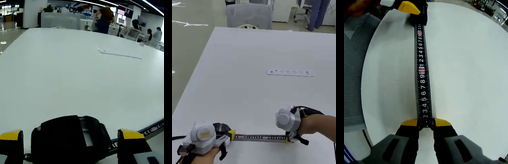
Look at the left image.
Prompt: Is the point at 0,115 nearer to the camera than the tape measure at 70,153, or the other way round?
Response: The tape measure at 70,153.

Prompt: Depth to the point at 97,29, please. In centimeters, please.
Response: 287.6 centimeters.

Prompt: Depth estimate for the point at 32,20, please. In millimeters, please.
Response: 4384 millimeters.

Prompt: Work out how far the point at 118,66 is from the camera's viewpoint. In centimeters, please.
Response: 41.9 centimeters.

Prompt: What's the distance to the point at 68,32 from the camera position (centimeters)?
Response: 79.9 centimeters.

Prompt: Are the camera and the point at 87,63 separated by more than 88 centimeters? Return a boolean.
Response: False

